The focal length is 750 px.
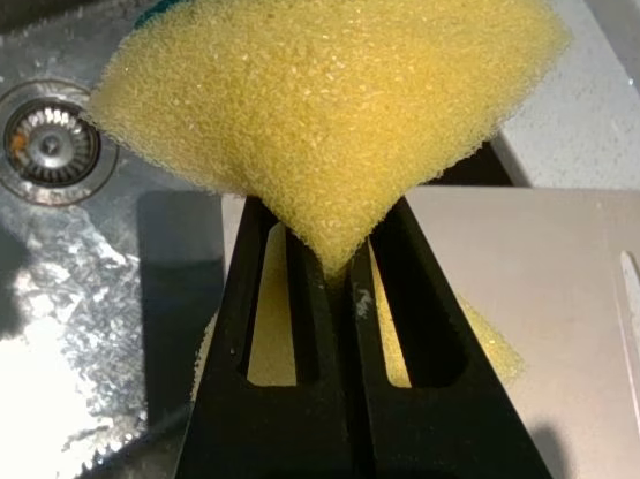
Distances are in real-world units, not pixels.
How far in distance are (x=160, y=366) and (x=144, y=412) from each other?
39mm

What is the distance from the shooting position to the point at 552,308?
0.532 m

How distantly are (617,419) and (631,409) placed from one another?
14 millimetres

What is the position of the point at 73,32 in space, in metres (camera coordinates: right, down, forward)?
(-0.219, -0.183, 0.636)

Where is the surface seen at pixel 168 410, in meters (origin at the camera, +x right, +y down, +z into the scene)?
(-0.127, 0.142, 0.627)

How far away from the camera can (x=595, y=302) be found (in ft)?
1.805

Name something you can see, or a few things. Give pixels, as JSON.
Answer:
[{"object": "sponge", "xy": [329, 74]}]

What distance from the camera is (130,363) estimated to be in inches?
24.21

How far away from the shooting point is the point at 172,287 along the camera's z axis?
2.120 feet

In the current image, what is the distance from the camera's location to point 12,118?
1.973ft

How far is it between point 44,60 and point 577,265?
46.0 cm

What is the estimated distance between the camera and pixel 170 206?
0.656 metres

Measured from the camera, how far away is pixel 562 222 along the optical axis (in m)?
0.547

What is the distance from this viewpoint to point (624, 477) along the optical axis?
1.753 ft

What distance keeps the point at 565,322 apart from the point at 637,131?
0.172 meters
